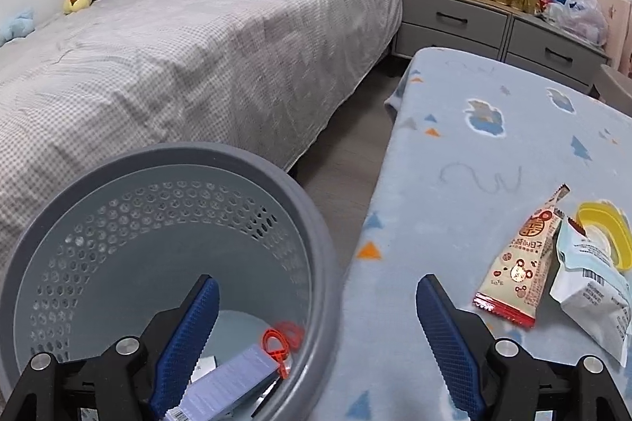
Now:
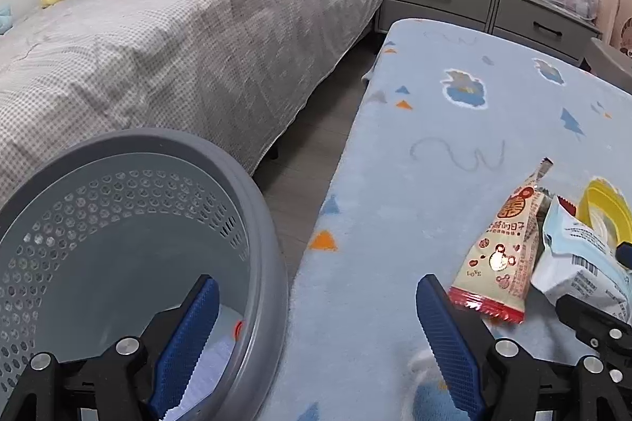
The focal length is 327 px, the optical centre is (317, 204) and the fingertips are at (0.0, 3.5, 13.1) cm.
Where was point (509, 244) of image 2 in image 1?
[527, 260]
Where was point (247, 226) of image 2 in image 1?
[305, 235]
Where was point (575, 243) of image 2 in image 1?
[584, 257]
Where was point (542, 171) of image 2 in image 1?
[560, 196]
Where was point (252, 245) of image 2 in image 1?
[313, 252]
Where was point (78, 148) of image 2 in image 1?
[124, 156]
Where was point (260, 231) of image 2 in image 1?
[320, 240]
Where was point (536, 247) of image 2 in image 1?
[550, 263]
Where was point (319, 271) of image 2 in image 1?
[367, 277]
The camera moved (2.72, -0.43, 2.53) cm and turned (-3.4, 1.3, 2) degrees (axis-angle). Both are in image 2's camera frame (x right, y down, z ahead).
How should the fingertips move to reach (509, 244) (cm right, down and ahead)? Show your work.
Match in image 1: (527, 260)
Lens distortion: too large to triangulate
Depth by eye ≈ 16.7 cm
Right of the camera ≈ 11.2 cm
Down from the camera ≈ 2.3 cm
From the fingertips = (right, down, depth) - fingertips = (11.2, 2.3, 16.7) - (0.0, 3.5, 13.1) = (11.2, -1.2, 3.6) cm
Between the fingers? no
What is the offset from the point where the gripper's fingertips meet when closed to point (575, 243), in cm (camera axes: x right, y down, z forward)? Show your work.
Match in image 1: (584, 257)
Lens distortion: too large to triangulate
Depth by eye ≈ 14.0 cm
Right of the camera ≈ 14.5 cm
Down from the camera ≈ 2.2 cm
From the fingertips = (right, down, depth) - fingertips = (14.5, 2.2, 14.0) - (0.0, 3.5, 13.1) = (14.5, -1.3, 0.9) cm
Between the fingers? no
